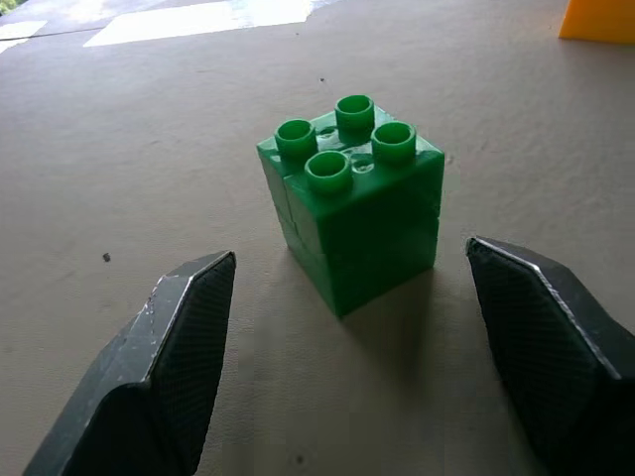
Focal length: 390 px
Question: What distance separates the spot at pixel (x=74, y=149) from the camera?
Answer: 7.1 in

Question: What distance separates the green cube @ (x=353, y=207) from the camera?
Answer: 3.1 in

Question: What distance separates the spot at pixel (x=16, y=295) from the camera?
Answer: 4.8 in

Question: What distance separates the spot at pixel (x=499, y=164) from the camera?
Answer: 5.1 in

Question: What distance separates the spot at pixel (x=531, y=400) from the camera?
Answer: 2.9 in

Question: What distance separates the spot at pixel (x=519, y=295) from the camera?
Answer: 3.1 in

